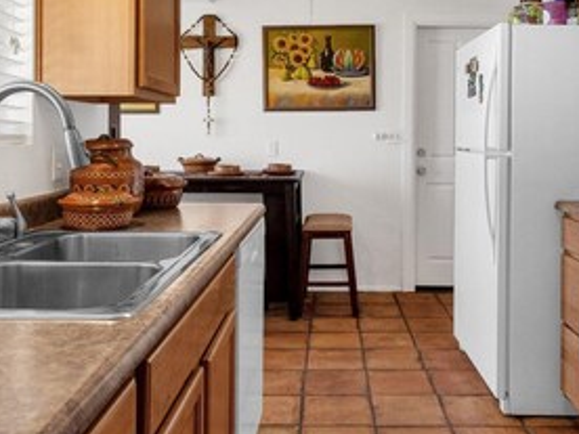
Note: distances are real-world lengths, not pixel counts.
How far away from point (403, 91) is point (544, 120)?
213 centimetres

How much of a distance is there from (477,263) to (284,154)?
6.75 feet

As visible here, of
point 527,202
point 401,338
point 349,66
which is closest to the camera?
point 527,202

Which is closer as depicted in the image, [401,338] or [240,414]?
[240,414]

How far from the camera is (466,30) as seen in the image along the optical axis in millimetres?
4785

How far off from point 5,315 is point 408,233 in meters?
4.04

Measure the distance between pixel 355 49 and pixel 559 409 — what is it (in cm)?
284

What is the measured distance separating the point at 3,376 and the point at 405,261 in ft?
14.0

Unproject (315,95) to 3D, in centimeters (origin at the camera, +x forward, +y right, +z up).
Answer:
(482, 19, 90)

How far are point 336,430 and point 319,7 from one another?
310 centimetres

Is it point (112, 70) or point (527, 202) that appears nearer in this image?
point (112, 70)

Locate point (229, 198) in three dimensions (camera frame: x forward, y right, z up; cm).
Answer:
(426, -37, 13)

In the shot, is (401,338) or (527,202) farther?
(401,338)

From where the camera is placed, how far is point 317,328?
4.13m

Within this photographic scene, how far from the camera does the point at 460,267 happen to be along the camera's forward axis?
11.7 feet

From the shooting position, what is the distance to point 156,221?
86.3 inches

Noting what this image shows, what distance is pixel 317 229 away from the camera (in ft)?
13.8

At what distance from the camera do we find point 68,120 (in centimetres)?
146

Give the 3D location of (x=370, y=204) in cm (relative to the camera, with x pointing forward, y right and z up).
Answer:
(492, 60, 11)

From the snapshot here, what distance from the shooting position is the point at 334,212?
193 inches

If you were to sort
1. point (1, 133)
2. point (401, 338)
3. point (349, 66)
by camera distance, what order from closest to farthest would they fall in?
point (1, 133)
point (401, 338)
point (349, 66)

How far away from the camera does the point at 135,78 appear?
2145 mm

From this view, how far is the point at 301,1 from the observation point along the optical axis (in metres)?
4.76
